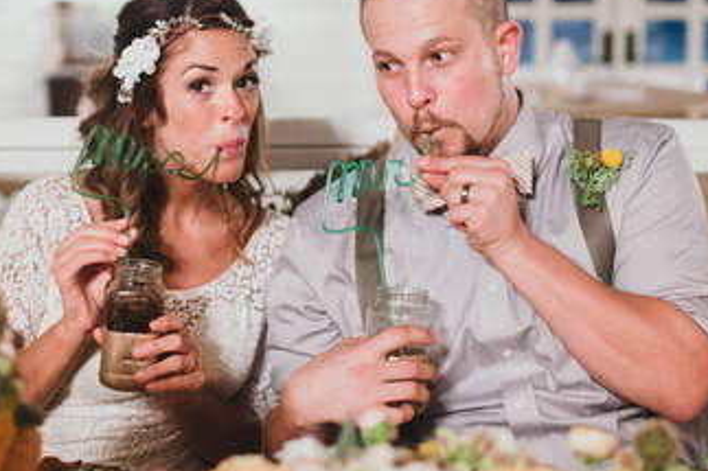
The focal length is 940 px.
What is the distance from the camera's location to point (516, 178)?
167cm

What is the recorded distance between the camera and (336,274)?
5.86 feet

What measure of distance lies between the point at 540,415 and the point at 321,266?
0.48 meters

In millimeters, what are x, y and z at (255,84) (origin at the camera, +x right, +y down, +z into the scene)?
(-207, -319, 1958)

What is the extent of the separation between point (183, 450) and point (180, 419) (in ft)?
0.61

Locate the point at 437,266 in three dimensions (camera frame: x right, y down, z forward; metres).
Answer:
(0.16, 0.06, 1.78)

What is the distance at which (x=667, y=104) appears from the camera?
537 cm

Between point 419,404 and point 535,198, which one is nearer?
point 419,404

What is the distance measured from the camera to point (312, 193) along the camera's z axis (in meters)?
2.14

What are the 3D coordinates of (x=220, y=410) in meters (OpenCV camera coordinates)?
(-0.26, 0.34, 1.86)

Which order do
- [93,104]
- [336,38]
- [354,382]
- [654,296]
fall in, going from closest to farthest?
1. [354,382]
2. [654,296]
3. [93,104]
4. [336,38]

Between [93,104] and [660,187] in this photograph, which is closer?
[660,187]

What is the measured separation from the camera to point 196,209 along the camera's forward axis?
2025 mm

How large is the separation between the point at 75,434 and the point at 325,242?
25.4 inches

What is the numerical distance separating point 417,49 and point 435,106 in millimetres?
114

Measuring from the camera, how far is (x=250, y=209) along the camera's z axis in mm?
2031

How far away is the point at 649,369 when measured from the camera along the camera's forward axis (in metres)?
1.55

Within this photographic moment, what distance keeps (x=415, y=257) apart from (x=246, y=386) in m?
0.48

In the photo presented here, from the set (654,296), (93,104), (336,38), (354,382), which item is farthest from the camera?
(336,38)

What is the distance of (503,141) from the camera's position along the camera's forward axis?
6.01 ft

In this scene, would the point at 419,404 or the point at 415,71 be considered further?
the point at 415,71

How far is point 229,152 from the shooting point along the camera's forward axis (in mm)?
1859

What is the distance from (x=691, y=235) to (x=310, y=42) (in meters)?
6.27
